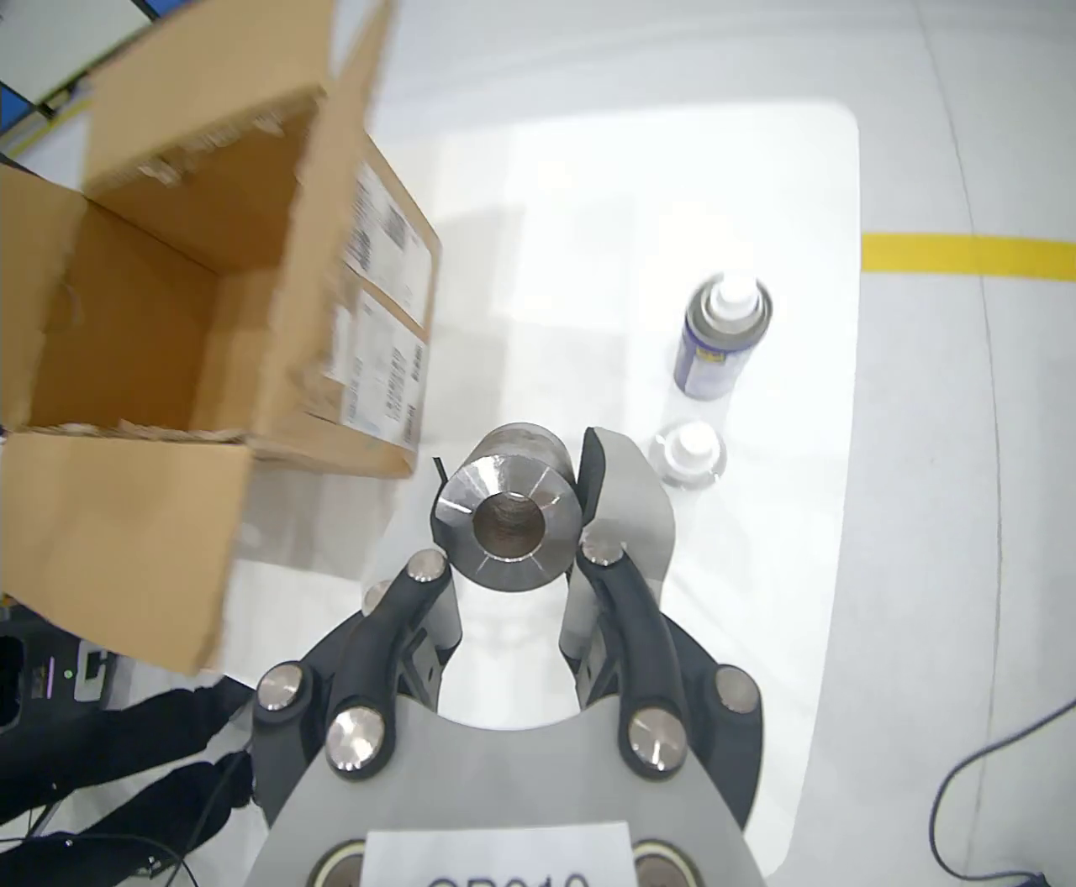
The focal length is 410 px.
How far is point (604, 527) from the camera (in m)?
0.091
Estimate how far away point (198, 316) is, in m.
0.455
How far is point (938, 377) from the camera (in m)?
0.710
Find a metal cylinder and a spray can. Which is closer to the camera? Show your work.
Metal cylinder: at (509, 515), depth ≈ 10.4 cm
Spray can: at (721, 339), depth ≈ 21.8 cm
Compare the depths: 10.4 < 21.8
Answer: metal cylinder
